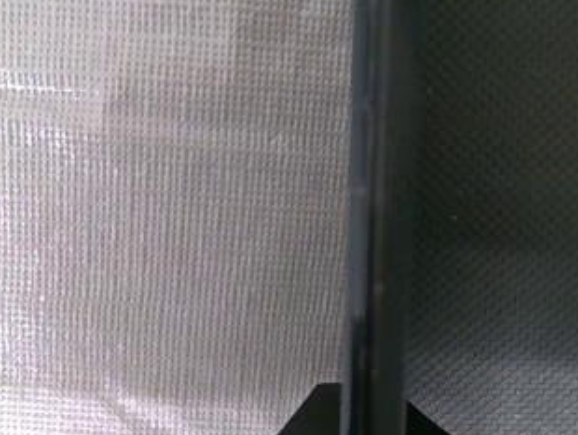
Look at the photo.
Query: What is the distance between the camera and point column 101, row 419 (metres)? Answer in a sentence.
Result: Measured from the camera, point column 101, row 419 is 0.111 metres away.
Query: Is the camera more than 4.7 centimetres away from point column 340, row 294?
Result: Yep.
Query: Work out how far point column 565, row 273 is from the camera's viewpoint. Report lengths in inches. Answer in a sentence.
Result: The distance between the lens and point column 565, row 273 is 4.2 inches.
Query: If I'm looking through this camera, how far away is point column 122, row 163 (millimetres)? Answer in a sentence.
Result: The depth of point column 122, row 163 is 105 millimetres.
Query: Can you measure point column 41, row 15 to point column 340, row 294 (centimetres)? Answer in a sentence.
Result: A straight line from point column 41, row 15 to point column 340, row 294 would be 5.8 centimetres long.
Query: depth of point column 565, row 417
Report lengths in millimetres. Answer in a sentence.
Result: Along the camera's viewing axis, point column 565, row 417 is 110 millimetres out.
